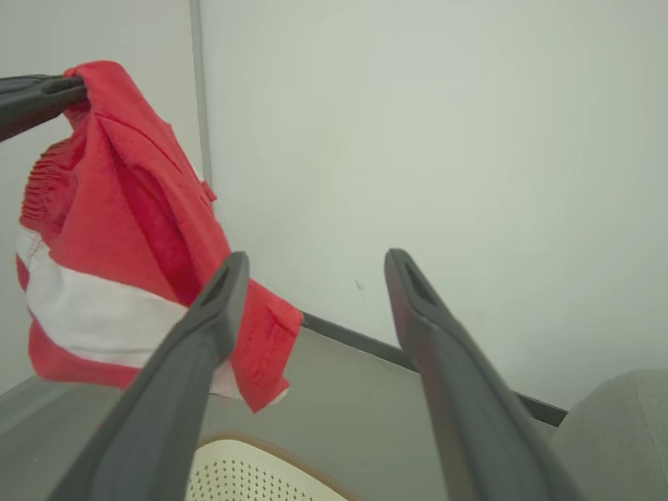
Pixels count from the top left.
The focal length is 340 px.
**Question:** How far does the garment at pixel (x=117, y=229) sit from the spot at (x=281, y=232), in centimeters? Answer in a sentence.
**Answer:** It comes to 79.0 cm.

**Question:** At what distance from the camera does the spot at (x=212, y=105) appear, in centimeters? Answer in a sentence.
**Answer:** It's 93.0 cm away.

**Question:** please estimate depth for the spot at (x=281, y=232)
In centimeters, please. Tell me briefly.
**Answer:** Estimated at 95.3 cm.

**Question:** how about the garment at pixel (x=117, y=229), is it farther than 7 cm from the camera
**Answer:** yes

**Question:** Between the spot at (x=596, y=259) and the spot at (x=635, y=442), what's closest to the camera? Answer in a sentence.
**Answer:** The closer one is the spot at (x=635, y=442).

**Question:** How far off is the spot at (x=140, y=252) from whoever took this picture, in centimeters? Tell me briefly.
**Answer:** 17.0 cm, roughly.

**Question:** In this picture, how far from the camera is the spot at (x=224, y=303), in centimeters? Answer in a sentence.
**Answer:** Its depth is about 9.0 cm.

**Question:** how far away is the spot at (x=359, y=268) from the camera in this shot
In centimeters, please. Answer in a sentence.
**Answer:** I'd say 87.6 cm.

